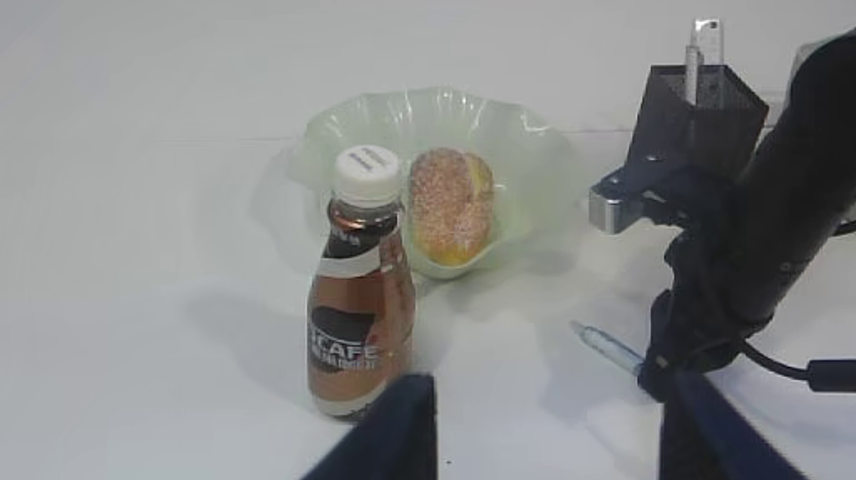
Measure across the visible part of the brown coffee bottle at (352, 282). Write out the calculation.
Real size ≈ 5.0 cm
Edge pixels: (312, 282), (411, 282)
Apparent size = 411 - 312 = 99 px
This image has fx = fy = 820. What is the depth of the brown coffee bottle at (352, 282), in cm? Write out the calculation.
Depth = focal length · real size / apparent size = 820 · 5.0 / 99 = 41.4 cm
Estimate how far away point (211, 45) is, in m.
0.800
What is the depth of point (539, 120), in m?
0.676
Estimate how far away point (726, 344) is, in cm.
46.7
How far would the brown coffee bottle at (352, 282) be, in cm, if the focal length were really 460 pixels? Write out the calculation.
Depth = focal length · real size / apparent size = 460 · 5.0 / 99 = 23.2 cm
